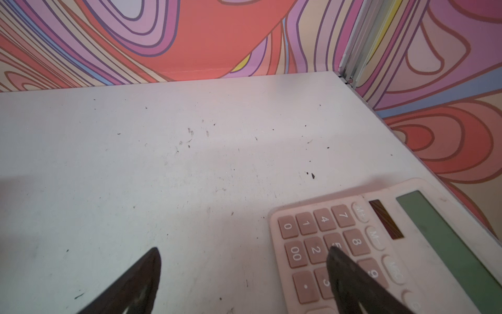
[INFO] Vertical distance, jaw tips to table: 7.7 centimetres
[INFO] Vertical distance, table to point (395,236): 2.6 centimetres
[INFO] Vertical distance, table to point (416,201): 3.5 centimetres
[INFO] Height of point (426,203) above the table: 3.7 centimetres
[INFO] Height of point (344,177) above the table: 0.0 centimetres
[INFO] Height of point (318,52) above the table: 2.5 centimetres
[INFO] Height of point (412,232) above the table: 2.9 centimetres
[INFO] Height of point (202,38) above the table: 6.0 centimetres
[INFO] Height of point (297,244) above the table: 1.5 centimetres
